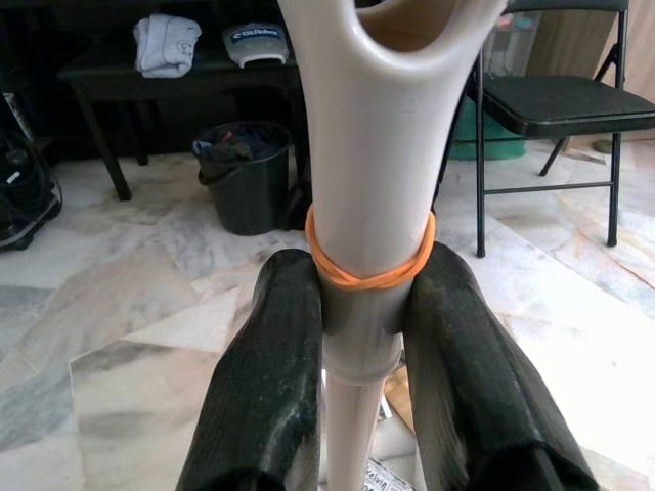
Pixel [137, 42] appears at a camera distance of 119 centimetres.
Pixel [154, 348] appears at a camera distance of 98 centimetres.
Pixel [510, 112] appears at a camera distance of 105 centimetres.
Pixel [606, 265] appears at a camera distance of 119 centimetres.
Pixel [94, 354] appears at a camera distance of 97 centimetres.
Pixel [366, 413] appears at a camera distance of 13 centimetres.
